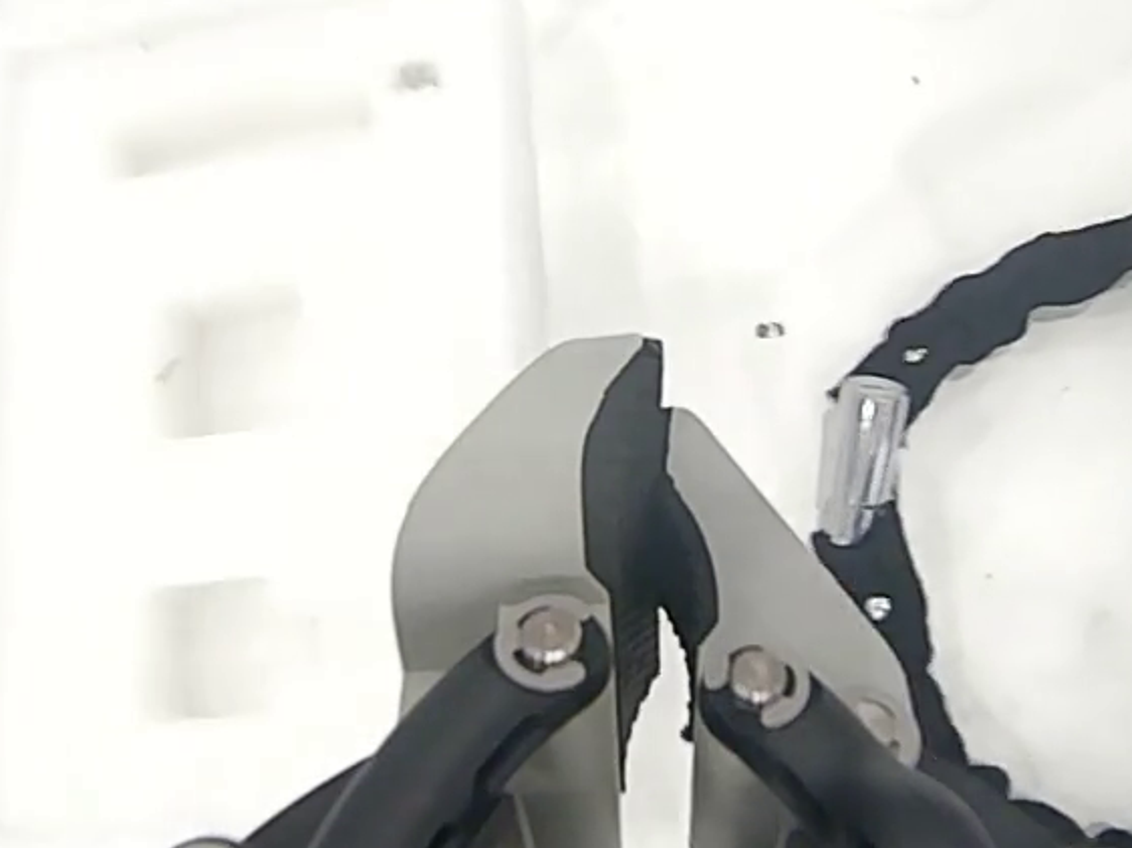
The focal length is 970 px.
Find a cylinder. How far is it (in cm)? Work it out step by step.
Position in the image: (867, 460)
Endpoints: (855, 542), (870, 376)
Span in the image = √((870 - 855)² + (542 - 376)²) = 167 px
Physical span ≈ 4.8 cm
Distance from the camera = focal length × physical span / span in the image = 970 × 4.8 / 167 = 27.9 cm
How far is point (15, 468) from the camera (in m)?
0.307
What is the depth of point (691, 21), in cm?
35.3
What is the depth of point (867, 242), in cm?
32.6
